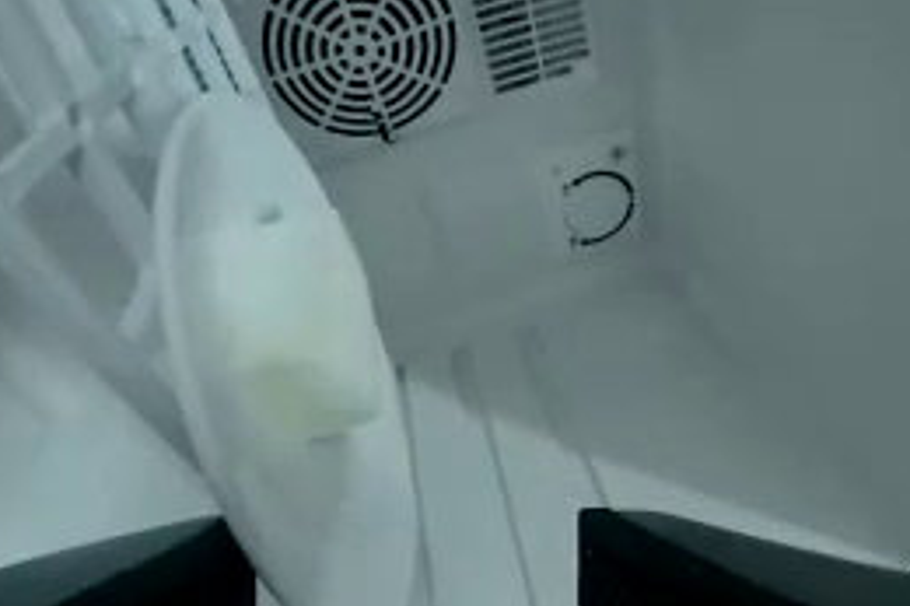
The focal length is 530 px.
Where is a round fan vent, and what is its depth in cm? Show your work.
Location: (362, 29)
Endpoints: (268, 9), (454, 71)
Span in the image = sqrt((454 - 268)**2 + (71 - 9)**2) = 196 px
True span ~ 9.2 cm
Distance = focal length * true span / span in the image = 530 * 9.2 / 196 = 24.9 cm
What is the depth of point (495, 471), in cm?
26.1
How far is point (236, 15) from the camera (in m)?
0.220
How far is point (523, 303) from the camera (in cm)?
33.2
